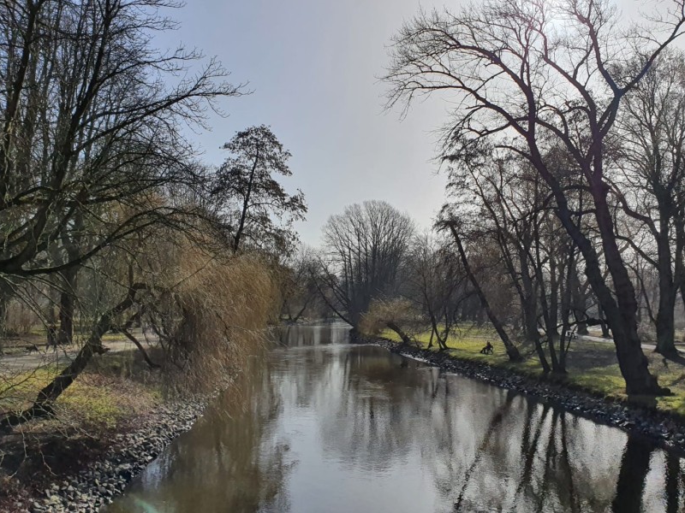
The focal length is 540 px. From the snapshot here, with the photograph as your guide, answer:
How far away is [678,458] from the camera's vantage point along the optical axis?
11212 mm

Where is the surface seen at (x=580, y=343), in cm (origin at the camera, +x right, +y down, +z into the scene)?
(1426, 520, 3209)

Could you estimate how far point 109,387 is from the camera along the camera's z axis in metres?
14.5

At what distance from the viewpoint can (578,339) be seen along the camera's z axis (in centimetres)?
3547

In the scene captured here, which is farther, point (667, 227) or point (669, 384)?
point (667, 227)

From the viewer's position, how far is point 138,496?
9.54 metres

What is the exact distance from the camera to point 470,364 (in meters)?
27.3

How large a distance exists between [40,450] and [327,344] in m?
31.3

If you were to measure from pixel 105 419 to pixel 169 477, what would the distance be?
2.36 m

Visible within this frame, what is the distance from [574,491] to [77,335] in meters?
9.61

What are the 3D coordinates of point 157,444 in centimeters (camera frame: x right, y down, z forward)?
(-418, 424, 1233)

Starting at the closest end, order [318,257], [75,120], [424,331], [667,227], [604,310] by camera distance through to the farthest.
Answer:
1. [75,120]
2. [604,310]
3. [667,227]
4. [424,331]
5. [318,257]

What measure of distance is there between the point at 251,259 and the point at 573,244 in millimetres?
13209

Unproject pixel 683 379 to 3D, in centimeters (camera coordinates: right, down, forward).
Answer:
(1059, 382, 1659)

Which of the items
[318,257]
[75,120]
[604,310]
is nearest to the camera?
[75,120]

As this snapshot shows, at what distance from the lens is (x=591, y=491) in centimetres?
978

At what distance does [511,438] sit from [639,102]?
16.6m

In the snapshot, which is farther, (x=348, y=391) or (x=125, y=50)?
(x=348, y=391)

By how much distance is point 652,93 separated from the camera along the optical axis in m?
21.7

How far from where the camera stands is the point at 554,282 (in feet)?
79.3

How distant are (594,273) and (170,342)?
38.1 ft

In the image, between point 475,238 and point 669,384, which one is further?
point 475,238

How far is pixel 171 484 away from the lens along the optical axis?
10.2 m
